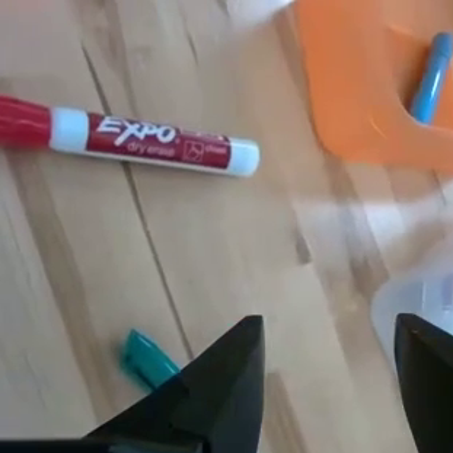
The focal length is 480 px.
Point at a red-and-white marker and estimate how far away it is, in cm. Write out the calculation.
Pixel: (8, 121)
Edges: (105, 158), (112, 117)
Span in the image = √((112 - 105)² + (158 - 117)²) = 42 px
True span ≈ 1.6 cm
Depth = focal length · true span / span in the image = 480 · 1.6 / 42 = 18.3 cm
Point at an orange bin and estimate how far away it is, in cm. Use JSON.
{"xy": [366, 37], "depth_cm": 24.1}
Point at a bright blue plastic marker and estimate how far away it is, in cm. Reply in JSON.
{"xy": [424, 101], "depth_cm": 33.3}
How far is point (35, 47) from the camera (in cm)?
19.2
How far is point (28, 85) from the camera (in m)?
0.188
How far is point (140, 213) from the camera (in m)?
0.208
